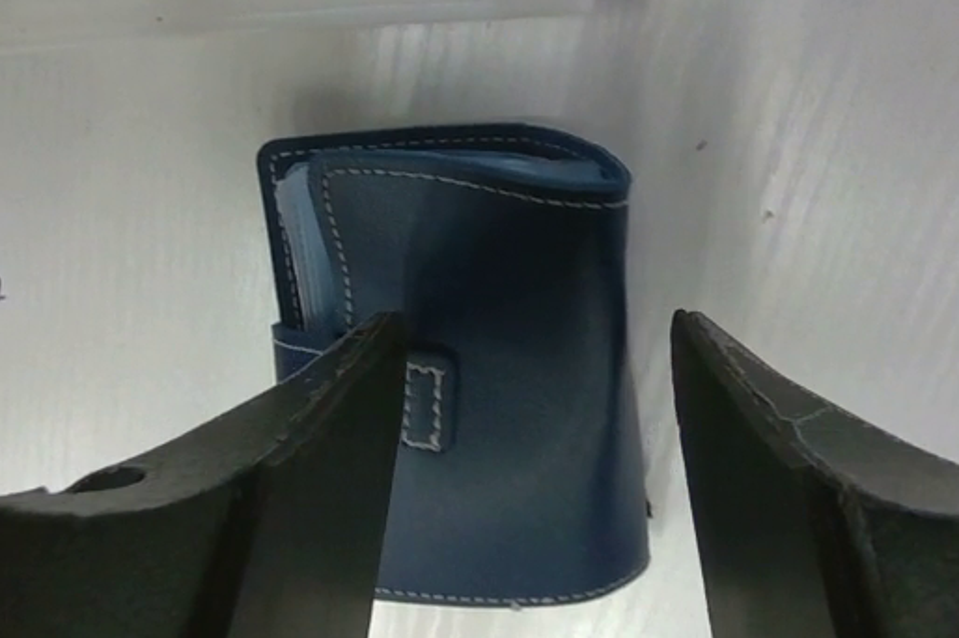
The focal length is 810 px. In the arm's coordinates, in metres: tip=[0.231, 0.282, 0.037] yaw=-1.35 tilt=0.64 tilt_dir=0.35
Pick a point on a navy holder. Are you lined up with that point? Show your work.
Navy holder: at (441, 224)
Spot straight below the gripper: (535, 328)
Error right in the image ≈ -0.016 m
Error up in the image ≈ 0.020 m
Image right, in the arm's axes = (cos(yaw), sin(yaw)) = (cos(-1.35), sin(-1.35)) = (0.219, -0.976)
Image up, in the arm's axes = (-sin(yaw), cos(yaw)) = (0.976, 0.219)
Move = error right * image right + error up * image up = -0.016 * (0.219, -0.976) + 0.020 * (0.976, 0.219) = (0.016, 0.020) m
Goal = tip + move = (0.231, 0.282) + (0.016, 0.020) = (0.247, 0.302) m
Length of the move = sqrt(0.016^2 + 0.020^2) = 0.026 m
Lined up (within 0.02 m)? 0.026 >= 0.02, so no
